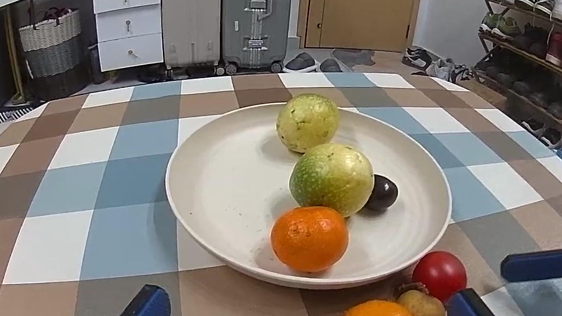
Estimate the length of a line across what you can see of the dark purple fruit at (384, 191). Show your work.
Actual size ≈ 2.6 cm
Endpoints: (378, 211), (388, 179)
Size in the image = √((388 - 378)² + (211 - 179)²) = 34 px
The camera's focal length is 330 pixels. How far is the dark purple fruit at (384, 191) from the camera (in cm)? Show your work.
Distance from the camera = focal length × actual size / size in the image = 330 × 2.6 / 34 = 25.2 cm
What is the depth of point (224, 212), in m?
0.25
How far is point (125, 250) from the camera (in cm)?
21.0
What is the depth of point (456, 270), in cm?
18.7
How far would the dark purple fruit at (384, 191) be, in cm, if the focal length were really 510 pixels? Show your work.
Distance from the camera = focal length × actual size / size in the image = 510 × 2.6 / 34 = 39.0 cm
